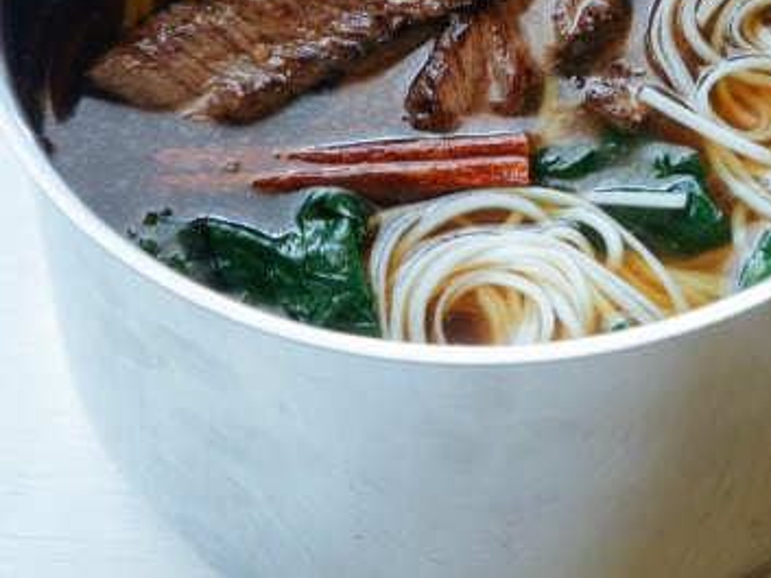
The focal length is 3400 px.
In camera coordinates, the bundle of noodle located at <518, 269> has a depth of 62 centimeters.
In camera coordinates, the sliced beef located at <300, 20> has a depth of 65 centimeters.
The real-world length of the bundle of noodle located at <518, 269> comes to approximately 6 centimeters.
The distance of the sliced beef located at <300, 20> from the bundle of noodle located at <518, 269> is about 7 centimeters.
